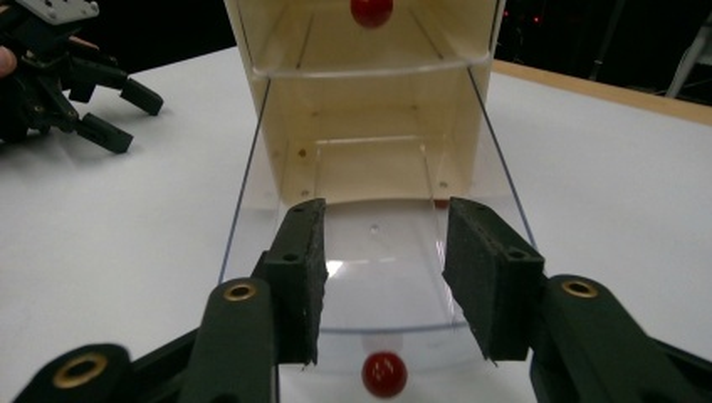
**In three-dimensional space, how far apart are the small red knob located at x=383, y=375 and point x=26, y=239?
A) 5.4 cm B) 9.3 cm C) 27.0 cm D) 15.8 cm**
C

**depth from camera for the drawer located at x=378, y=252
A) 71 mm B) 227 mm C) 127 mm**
B

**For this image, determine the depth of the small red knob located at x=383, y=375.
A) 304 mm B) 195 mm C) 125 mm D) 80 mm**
C

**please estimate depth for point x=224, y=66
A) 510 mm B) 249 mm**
A

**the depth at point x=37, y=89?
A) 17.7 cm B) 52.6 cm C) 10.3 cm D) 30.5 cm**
D

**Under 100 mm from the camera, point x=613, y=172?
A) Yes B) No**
B

